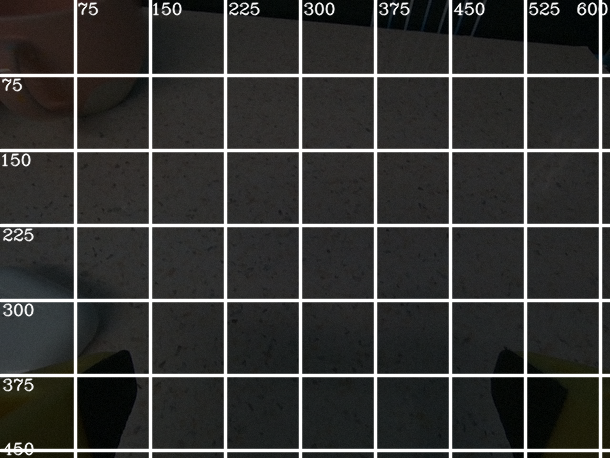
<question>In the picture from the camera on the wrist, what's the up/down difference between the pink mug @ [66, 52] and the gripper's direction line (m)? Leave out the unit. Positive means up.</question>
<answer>+0.071</answer>
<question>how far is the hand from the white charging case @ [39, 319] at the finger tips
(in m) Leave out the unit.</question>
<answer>0.125</answer>
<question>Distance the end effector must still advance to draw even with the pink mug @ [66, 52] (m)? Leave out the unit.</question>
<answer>0.172</answer>
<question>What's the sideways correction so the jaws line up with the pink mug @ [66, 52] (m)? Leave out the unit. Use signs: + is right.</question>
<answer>-0.143</answer>
